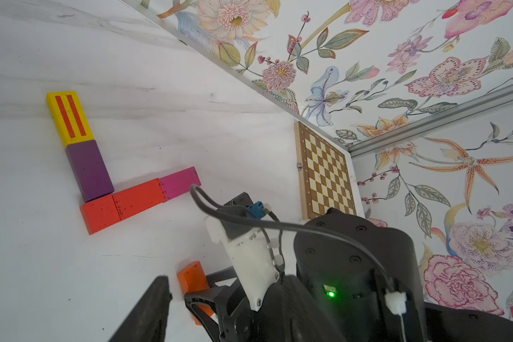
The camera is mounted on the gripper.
Forward distance along the tool axis, fingertips to the magenta block at (x=180, y=182)? No need to be exact. Say it as you would aloud. Twenty-one centimetres.
Compute the left/right, up/down and forward/back components of the move to the yellow striped block at (x=69, y=118), in the hand frame. No need to be exact. Say it as you would aloud. Seventeen centimetres to the left / one centimetre up / eighteen centimetres forward.
How far off are the gripper fingertips from the purple block at (x=89, y=170)? No need to be exact. Say it as you would aloud. Twenty-two centimetres.
How far is it, along the gripper's heading, from the fingertips to the red corner block at (x=100, y=214)? No need to be exact. Say it as you would aloud. Thirteen centimetres.
what sideways move puts the gripper in line with the magenta block at (x=180, y=182)? No need to be exact. Say it as you would aloud. Six centimetres to the left.
